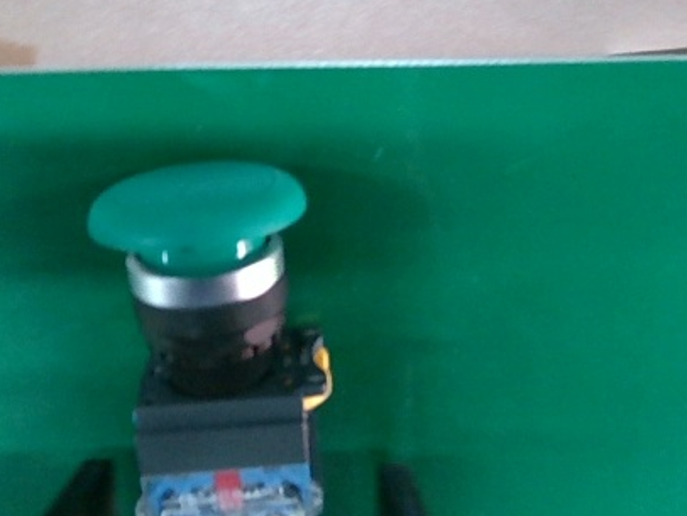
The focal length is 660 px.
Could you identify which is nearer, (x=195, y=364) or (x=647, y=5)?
(x=195, y=364)

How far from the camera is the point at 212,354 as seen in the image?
4.65 inches

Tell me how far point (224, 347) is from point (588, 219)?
0.266ft

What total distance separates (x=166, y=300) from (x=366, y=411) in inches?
2.23

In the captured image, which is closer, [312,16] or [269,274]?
[269,274]

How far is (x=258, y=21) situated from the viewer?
19.1cm

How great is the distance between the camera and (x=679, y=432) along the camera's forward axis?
15.9 cm

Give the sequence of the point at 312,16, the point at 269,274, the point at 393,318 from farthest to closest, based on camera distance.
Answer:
the point at 312,16 → the point at 393,318 → the point at 269,274

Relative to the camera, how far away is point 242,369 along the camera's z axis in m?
0.12

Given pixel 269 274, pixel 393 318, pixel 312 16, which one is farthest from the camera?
pixel 312 16

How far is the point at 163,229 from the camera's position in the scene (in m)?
0.11

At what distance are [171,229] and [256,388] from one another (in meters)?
0.03

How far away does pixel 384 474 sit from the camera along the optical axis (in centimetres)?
14.7

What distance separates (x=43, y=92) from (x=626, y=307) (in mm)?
131

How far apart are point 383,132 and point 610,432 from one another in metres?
0.09

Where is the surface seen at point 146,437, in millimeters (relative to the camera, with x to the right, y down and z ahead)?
(-37, 33, 120)

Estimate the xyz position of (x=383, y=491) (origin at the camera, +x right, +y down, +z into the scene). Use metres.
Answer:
(0.008, 0.051, 0.144)

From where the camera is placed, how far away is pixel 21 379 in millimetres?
137

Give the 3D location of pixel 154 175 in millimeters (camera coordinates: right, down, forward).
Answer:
(-37, -16, 126)

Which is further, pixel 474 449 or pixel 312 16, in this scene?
pixel 312 16

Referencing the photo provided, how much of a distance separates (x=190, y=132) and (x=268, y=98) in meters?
0.02

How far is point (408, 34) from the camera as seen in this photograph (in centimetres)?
19.7

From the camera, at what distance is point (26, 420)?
140mm
